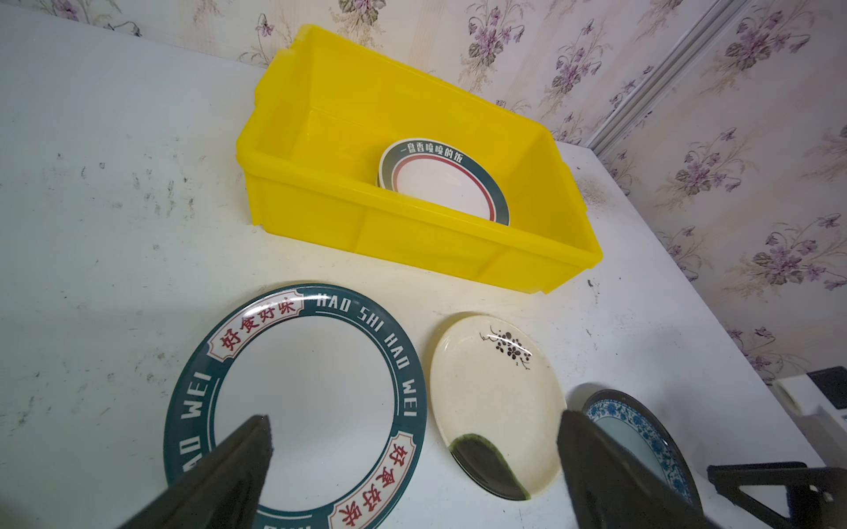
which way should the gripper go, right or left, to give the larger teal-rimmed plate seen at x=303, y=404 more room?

right

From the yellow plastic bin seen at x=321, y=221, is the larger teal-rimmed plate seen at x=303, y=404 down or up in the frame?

down

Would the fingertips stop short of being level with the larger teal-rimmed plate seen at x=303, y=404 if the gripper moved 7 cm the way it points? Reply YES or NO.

YES

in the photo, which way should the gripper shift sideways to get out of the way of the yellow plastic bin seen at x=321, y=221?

right

